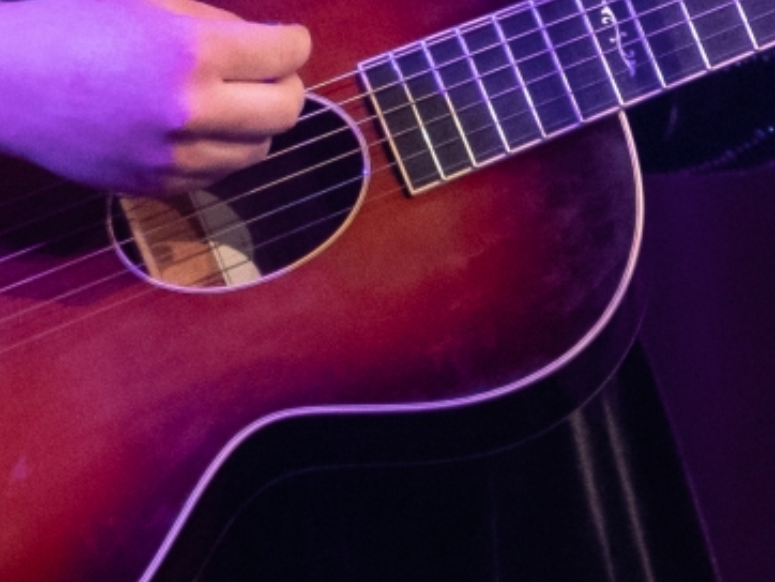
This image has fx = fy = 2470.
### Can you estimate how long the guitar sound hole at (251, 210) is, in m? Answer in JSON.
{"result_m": 0.111}

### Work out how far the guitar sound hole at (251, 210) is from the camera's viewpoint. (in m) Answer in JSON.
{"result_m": 1.059}

